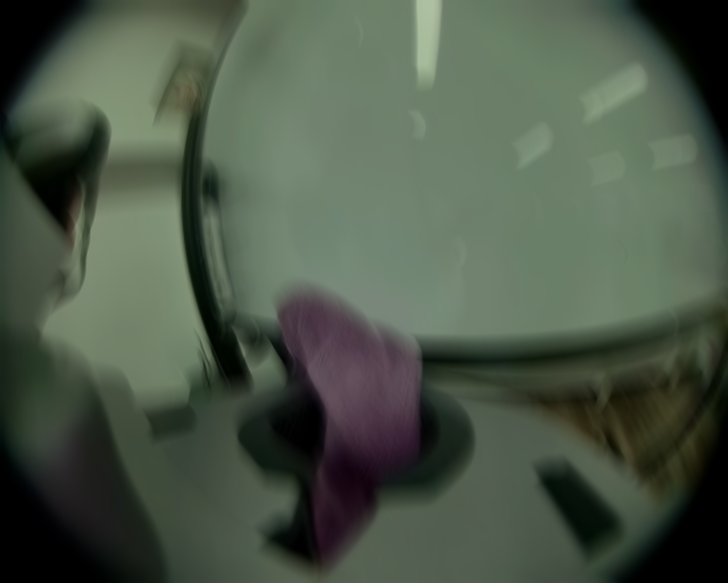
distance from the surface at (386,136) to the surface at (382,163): 2 in.
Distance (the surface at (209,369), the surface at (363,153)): 43 in.
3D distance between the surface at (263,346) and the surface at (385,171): 24 in.
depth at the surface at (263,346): 20 in.
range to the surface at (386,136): 8 in.
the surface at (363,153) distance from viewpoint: 9 in.
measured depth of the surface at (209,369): 26 in.
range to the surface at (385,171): 9 in.
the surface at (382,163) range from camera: 9 in.
